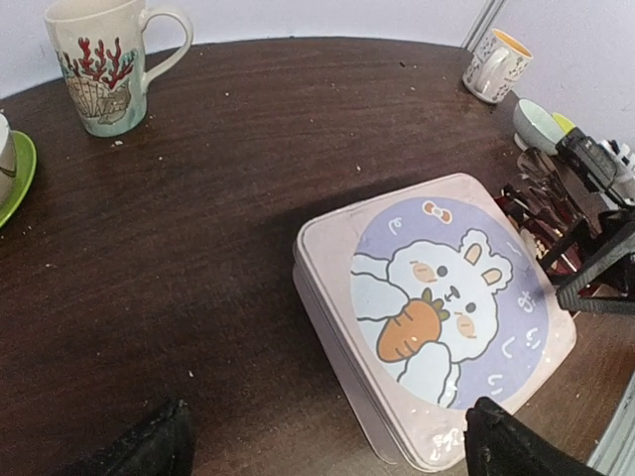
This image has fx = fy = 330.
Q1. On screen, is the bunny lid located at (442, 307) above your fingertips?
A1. Yes.

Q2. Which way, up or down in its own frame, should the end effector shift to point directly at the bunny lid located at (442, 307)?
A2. Down.

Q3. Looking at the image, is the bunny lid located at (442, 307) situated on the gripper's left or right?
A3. right

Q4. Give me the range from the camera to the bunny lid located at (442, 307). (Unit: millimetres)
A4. Around 206 millimeters.

